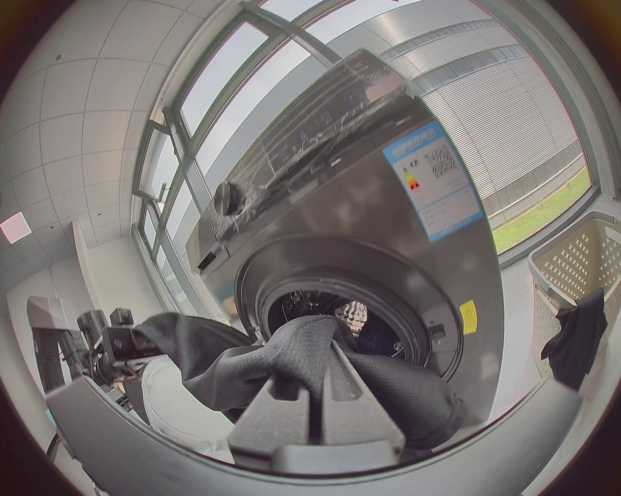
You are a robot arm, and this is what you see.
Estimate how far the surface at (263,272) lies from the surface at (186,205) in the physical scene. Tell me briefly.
2.002m
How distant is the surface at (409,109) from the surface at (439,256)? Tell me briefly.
0.157m or so.
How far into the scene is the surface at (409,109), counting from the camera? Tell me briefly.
Its depth is about 0.122m.
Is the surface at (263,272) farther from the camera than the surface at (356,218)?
Yes.
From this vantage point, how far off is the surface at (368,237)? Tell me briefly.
Looks like 0.187m.
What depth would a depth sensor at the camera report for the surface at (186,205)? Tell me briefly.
The camera is 1.659m from the surface at (186,205).
